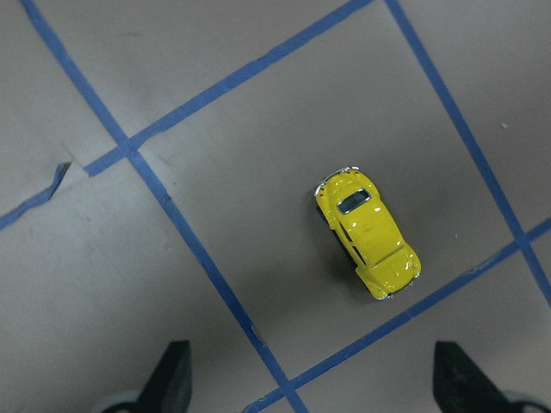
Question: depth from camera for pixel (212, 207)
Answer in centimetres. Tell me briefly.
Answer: From the lens, pixel (212, 207) is about 32.3 centimeters away.

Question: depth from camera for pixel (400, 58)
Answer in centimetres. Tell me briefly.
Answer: From the lens, pixel (400, 58) is about 32.3 centimeters away.

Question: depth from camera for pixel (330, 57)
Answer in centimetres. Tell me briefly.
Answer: From the lens, pixel (330, 57) is about 31.8 centimeters away.

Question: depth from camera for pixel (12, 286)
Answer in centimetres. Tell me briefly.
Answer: From the lens, pixel (12, 286) is about 31.6 centimeters away.

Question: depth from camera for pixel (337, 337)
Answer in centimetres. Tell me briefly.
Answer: From the lens, pixel (337, 337) is about 34.5 centimeters away.

